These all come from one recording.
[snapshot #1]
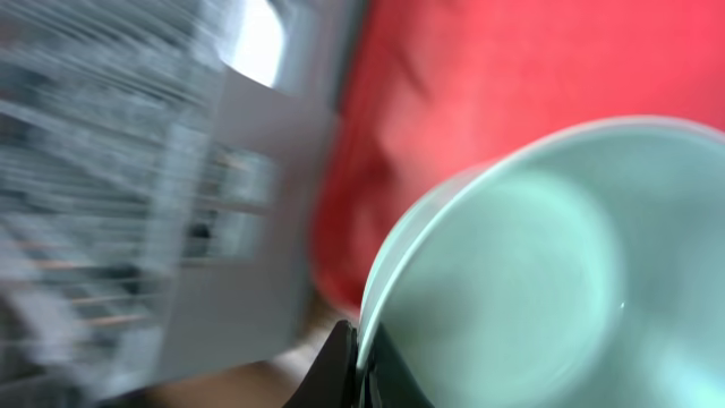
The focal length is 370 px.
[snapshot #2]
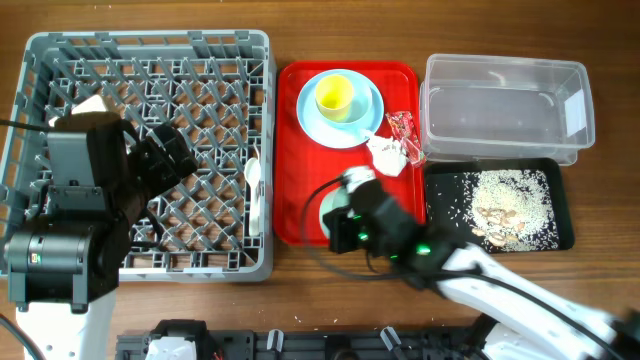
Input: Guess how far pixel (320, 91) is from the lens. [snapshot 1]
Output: roughly 20.6cm
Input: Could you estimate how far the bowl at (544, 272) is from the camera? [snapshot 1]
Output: roughly 12.0cm
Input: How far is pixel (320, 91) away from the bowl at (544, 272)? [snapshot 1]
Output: roughly 14.7cm
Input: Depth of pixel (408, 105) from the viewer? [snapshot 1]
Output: roughly 21.6cm
